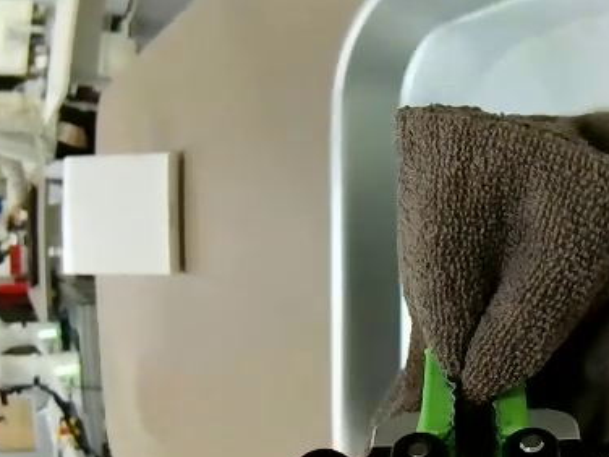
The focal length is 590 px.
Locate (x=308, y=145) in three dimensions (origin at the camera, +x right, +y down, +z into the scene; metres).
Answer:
(0.002, -0.044, 0.308)

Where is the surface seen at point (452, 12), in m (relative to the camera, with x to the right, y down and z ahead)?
(0.054, -0.081, 0.206)

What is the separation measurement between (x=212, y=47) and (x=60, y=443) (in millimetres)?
2411

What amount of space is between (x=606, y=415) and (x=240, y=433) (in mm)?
302

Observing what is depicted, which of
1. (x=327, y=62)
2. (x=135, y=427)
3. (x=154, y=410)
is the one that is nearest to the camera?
(x=327, y=62)

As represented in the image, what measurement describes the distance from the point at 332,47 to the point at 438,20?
0.082m

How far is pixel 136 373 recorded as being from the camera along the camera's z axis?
0.661 meters

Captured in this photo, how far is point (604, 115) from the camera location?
0.149 meters

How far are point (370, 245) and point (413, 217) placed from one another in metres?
0.108

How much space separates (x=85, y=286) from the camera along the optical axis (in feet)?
8.166

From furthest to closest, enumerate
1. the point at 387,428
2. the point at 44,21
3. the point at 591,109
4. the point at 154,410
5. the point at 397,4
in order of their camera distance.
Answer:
the point at 44,21, the point at 154,410, the point at 397,4, the point at 591,109, the point at 387,428

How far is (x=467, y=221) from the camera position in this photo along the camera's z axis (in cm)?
12.1

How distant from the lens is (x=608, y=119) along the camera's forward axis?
5.77 inches

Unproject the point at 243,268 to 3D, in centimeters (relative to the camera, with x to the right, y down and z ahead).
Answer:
(-4.0, 2.6, 38.2)

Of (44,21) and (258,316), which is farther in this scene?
(44,21)

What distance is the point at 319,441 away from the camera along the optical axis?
30.2 cm

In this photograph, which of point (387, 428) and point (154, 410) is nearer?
point (387, 428)

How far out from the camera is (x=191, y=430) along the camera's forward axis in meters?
0.491

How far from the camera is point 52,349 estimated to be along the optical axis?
7.381ft

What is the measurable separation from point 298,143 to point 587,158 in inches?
8.54

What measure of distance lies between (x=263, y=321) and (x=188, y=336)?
5.96 inches

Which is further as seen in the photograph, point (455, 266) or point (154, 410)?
point (154, 410)

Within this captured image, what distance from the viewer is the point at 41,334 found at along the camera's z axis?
2.323 meters
